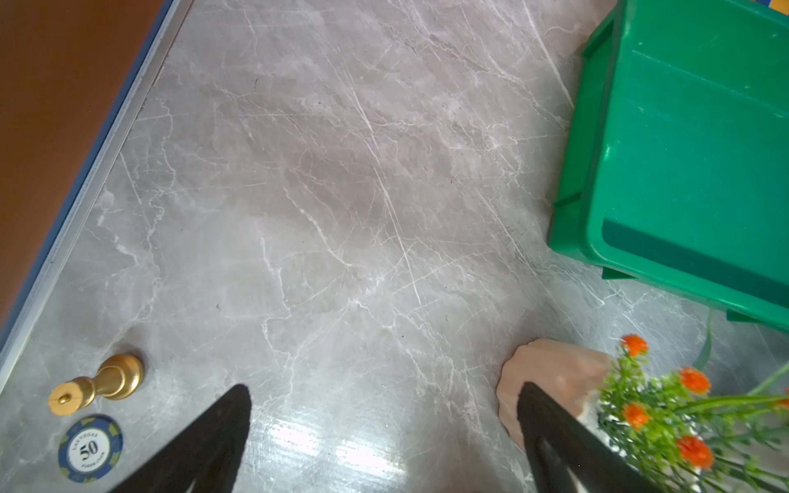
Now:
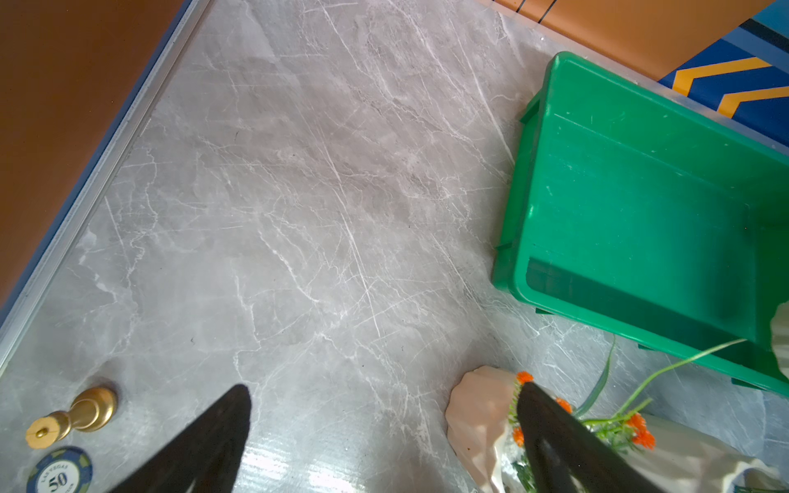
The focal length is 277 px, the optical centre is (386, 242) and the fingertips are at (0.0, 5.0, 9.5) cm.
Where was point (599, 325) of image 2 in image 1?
[691, 289]
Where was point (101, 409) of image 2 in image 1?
[127, 377]
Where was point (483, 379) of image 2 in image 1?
[542, 353]
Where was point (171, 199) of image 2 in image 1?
[190, 154]
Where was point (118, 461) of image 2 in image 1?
[147, 431]
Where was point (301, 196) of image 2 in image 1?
[329, 149]
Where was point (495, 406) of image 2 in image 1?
[567, 381]
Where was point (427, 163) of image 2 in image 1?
[471, 108]
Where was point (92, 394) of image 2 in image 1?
[117, 361]
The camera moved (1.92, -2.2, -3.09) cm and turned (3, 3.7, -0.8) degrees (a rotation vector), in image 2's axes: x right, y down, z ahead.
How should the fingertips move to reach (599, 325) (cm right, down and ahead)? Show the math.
Same point in image 1: (691, 289)
Lens distortion: small
Corrected for the turn = (691, 289) rotated by (-3, -3.7, 0.8) degrees = (656, 304)
Disparity in x = 656 - 599 = 57 px
Pixels from centre = 656 - 386 = 270 px
Depth = (focal length * move right - pixels from centre * move ahead) / disparity = (277 * 1.92 - 270 * (-3.09)) / 57 = (531.84 - (-834.3)) / 57 = 1366.14 / 57 = 24.0 cm
Right of the camera: about 18.5 cm
Down from the camera: about 6.8 cm
Offset = (right, down, depth) - fingertips = (18.5, 6.8, 24.0) - (0.0, 5.0, 9.5) = (18.5, 1.8, 14.5) cm
Between the fingers? no
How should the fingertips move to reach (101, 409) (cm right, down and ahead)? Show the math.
Same point in image 1: (127, 377)
Lens distortion: small
Corrected for the turn = (127, 377) rotated by (-3, -3.7, 0.8) degrees = (81, 401)
Disparity in x = 81 - 101 = -20 px
Pixels from centre = 81 - 386 = -305 px
Depth = (focal length * move right - pixels from centre * move ahead) / disparity = (277 * 1.92 - (-305) * (-3.09)) / (-20) = (531.84 - 942.45) / (-20) = -410.61 / (-20) = 20.5 cm
Right of the camera: about -21.2 cm
Down from the camera: about 11.6 cm
Offset = (right, down, depth) - fingertips = (-21.2, 11.6, 20.5) - (0.0, 5.0, 9.5) = (-21.2, 6.6, 11.0) cm
Between the fingers? no
